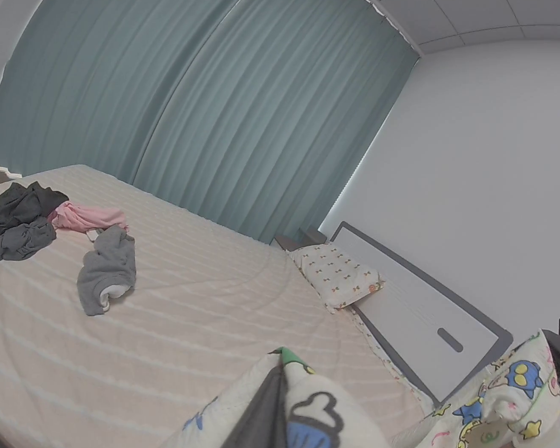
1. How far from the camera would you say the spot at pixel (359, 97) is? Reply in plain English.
I'd estimate 1.82 metres.
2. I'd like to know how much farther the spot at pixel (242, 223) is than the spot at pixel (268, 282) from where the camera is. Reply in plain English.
Just about 0.87 metres.
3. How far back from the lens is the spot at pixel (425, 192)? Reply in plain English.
About 1.25 metres from the camera.
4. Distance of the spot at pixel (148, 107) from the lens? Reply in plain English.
About 1.41 metres.
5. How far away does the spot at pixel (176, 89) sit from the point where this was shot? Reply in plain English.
1.42 metres from the camera.
